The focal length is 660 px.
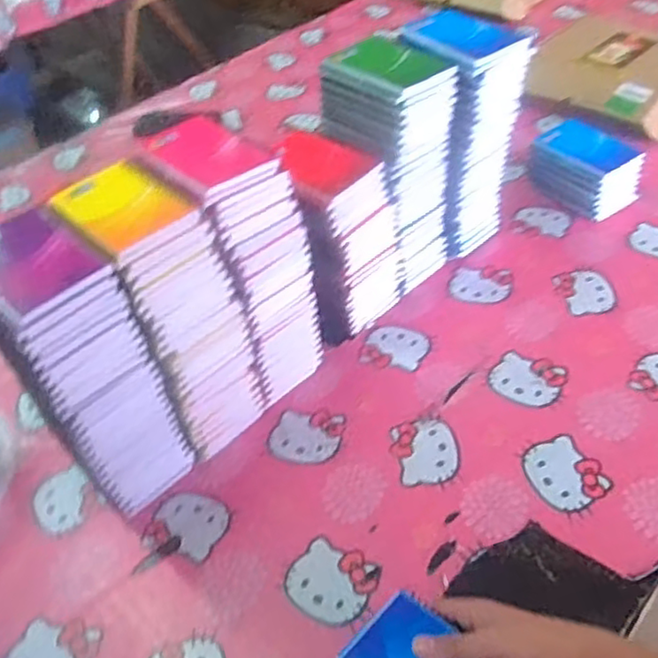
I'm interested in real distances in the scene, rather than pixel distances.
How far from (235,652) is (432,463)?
264 millimetres

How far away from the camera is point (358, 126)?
740 mm

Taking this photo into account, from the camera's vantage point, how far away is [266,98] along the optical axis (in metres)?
1.389

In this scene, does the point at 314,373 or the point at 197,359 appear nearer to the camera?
the point at 197,359

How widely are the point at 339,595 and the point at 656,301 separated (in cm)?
54.2

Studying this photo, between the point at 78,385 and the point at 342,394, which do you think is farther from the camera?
the point at 342,394

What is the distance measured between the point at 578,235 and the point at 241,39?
2.036 metres

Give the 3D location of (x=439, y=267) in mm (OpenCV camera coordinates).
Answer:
(152, -85, 908)

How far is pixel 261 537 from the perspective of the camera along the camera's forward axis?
652 mm

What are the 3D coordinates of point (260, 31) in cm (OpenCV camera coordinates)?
(-26.8, -116.2, 256.1)

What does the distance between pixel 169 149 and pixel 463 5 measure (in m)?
1.104

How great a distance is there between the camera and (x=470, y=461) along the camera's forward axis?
0.687 meters

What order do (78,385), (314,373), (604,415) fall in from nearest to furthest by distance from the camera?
1. (78,385)
2. (604,415)
3. (314,373)

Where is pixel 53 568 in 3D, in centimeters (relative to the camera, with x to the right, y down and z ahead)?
(-27.5, 23.9, 65.5)

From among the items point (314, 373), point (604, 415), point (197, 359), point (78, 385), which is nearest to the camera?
point (78, 385)

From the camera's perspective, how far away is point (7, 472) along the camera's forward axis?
71.9 centimetres

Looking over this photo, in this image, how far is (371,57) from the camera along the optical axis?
743 millimetres

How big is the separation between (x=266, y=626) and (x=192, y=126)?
488 millimetres

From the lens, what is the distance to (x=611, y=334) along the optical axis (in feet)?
2.587

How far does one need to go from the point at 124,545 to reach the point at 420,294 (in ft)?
1.551

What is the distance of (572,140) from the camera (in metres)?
0.955

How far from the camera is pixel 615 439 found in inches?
27.16

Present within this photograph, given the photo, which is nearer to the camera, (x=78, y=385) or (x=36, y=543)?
(x=78, y=385)
